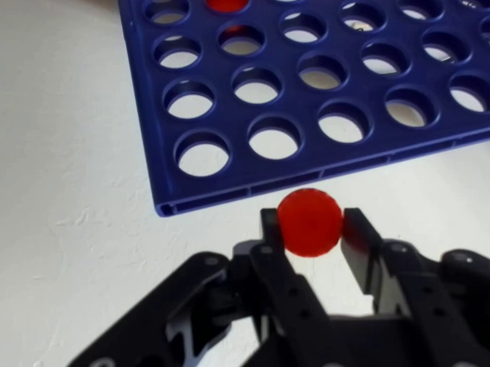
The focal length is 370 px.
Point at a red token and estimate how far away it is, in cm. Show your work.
Location: (310, 213)
Edges: (303, 189), (319, 255)
Apparent span = √((319 - 303)² + (255 - 189)²) = 68 px
Real span ≈ 2.9 cm
Depth = focal length × real span / apparent span = 370 × 2.9 / 68 = 15.8 cm
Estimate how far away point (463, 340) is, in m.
0.08
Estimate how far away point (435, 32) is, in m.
0.20
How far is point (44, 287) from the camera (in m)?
0.23
